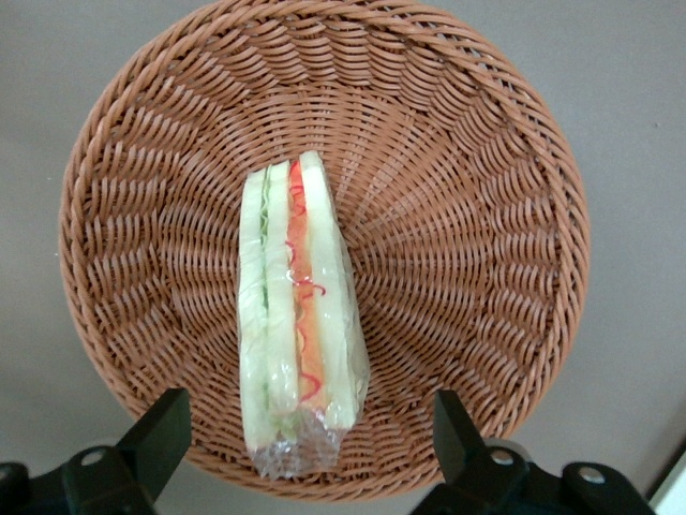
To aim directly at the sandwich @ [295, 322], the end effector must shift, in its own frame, up.
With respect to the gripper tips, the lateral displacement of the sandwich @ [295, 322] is 1.0 centimeters left.
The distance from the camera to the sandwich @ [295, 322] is 18.4 centimeters.
